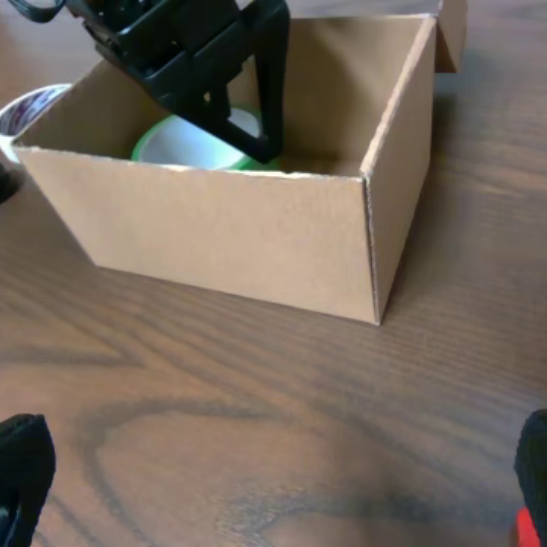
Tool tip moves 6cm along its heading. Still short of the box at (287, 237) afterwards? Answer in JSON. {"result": true}
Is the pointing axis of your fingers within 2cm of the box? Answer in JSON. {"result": true}
